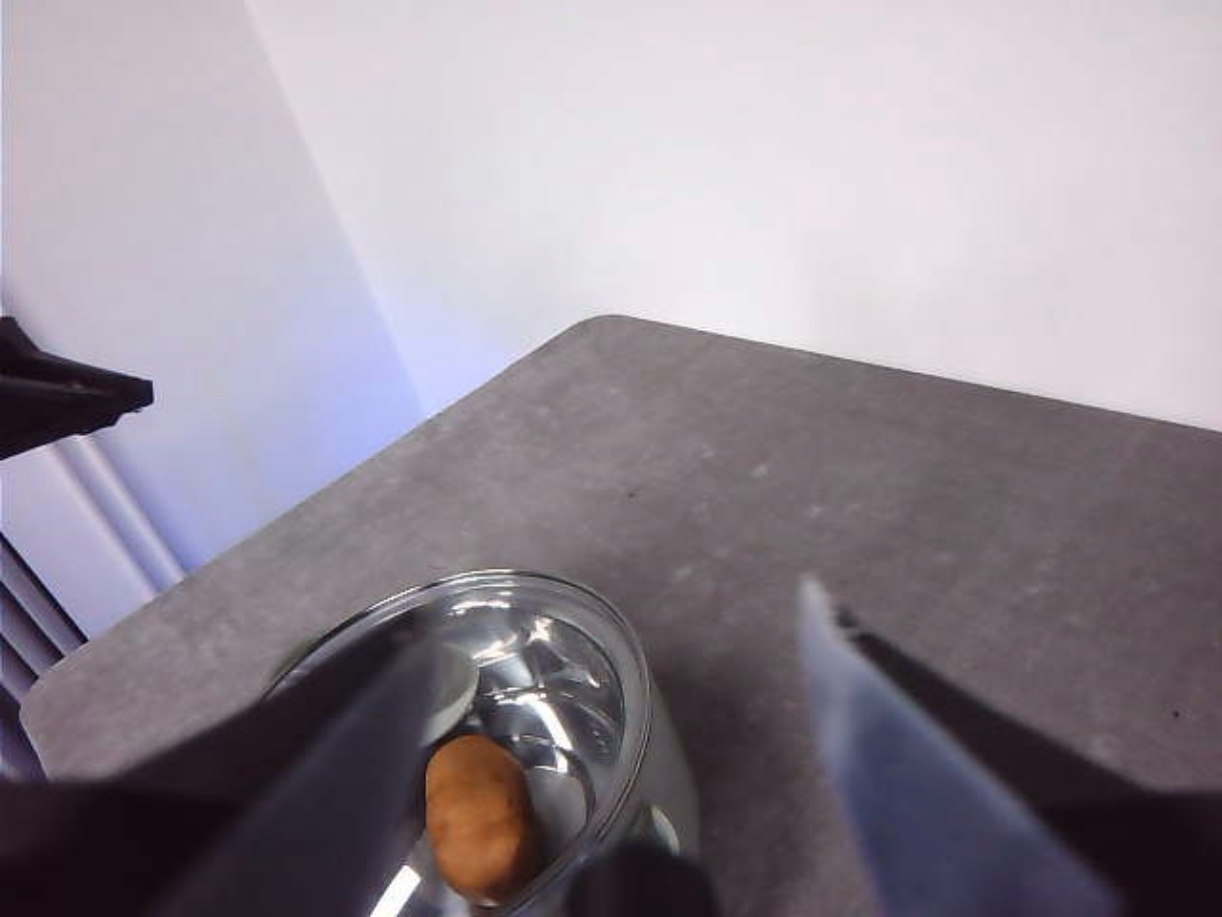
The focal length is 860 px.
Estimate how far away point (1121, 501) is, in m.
0.644
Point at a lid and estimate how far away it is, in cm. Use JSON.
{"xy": [545, 669], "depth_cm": 53.5}
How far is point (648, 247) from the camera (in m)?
1.021
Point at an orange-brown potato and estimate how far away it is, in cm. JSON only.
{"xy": [478, 820], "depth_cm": 44.0}
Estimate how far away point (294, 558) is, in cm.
84.7
